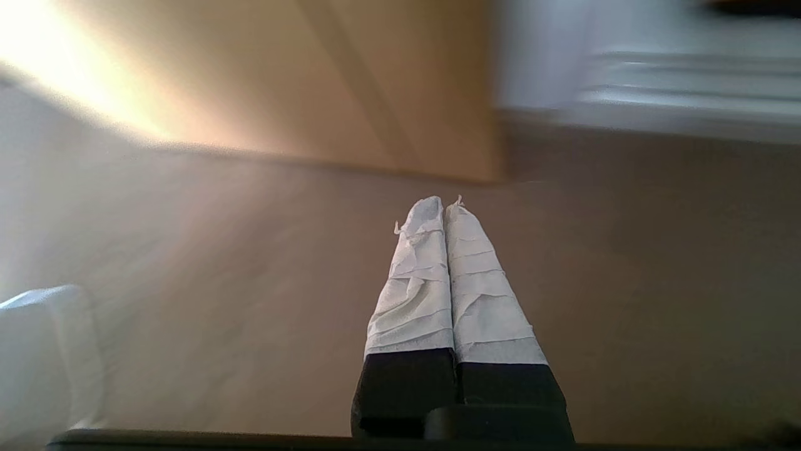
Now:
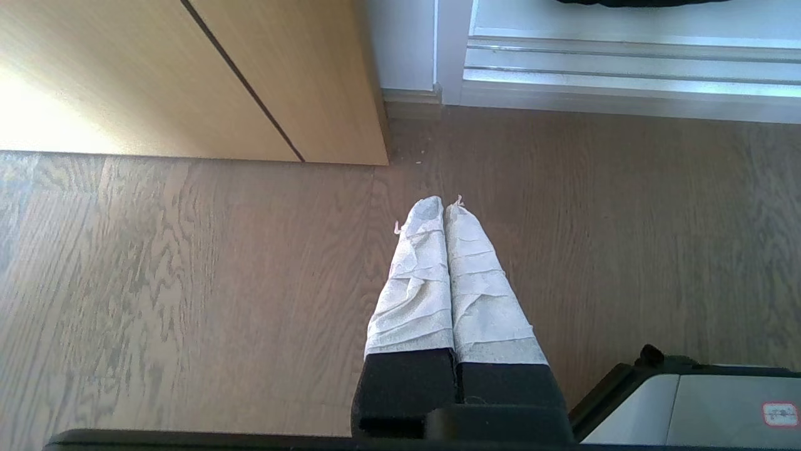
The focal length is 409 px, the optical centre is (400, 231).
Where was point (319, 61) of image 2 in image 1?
[445, 81]
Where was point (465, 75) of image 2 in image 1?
[592, 94]
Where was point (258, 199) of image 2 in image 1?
[368, 205]
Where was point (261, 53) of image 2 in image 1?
[391, 73]
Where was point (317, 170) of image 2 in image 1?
[426, 181]
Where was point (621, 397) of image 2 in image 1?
out of view
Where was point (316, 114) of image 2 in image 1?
[434, 130]
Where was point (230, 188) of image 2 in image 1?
[343, 192]
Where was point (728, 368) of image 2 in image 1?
out of view
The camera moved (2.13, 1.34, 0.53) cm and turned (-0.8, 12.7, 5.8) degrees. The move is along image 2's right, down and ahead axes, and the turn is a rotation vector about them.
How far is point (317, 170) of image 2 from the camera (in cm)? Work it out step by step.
Same point in image 1: (426, 181)
Lens distortion: small
With the camera's turn undone = (426, 181) rotated by (0.8, -12.7, -5.8) degrees = (329, 177)
Parallax in x = 329 - 317 = 12 px
Pixels from centre = 329 - 400 = -71 px
Depth = (focal length * move right - pixels from centre * move ahead) / parallax = (409 * 2.13 - (-71) * 0.53) / 12 = (871.17 - (-37.63)) / 12 = 908.8 / 12 = 75.7 cm
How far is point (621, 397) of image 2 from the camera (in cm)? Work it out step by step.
Same point in image 1: out of view, so can't triangulate
Depth by eye: about 41.8 cm
